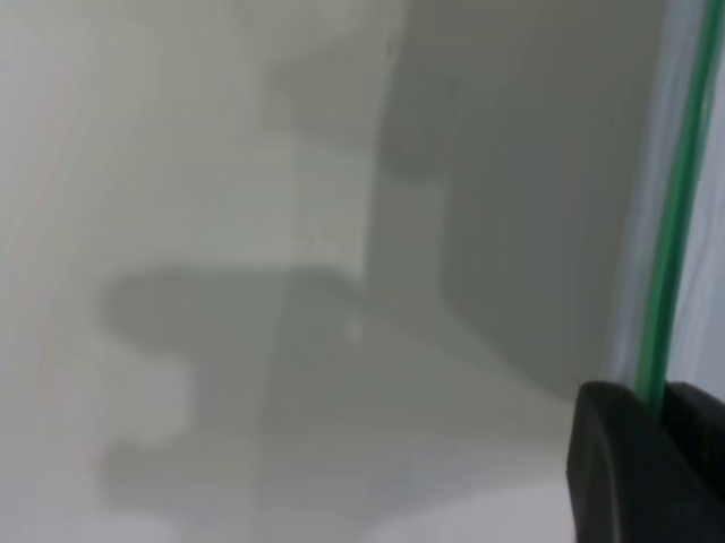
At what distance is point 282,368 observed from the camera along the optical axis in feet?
0.898

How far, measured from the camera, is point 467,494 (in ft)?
0.942

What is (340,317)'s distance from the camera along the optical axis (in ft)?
0.907

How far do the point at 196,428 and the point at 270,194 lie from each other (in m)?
0.095

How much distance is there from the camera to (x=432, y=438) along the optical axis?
0.930ft

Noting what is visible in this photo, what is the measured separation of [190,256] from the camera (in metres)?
0.266

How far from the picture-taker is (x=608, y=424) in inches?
4.31

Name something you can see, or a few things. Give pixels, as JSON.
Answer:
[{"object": "strip", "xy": [674, 226]}]

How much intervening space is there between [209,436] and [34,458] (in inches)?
2.45

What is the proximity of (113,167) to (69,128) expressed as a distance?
21 millimetres

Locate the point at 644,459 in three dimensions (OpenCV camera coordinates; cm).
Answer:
(3.9, 2.6, 9.9)

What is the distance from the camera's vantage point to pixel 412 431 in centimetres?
28.2

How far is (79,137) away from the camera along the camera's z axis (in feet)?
0.846

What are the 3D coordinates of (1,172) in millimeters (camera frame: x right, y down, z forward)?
(-133, -39, 254)

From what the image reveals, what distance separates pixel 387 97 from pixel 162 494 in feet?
0.581
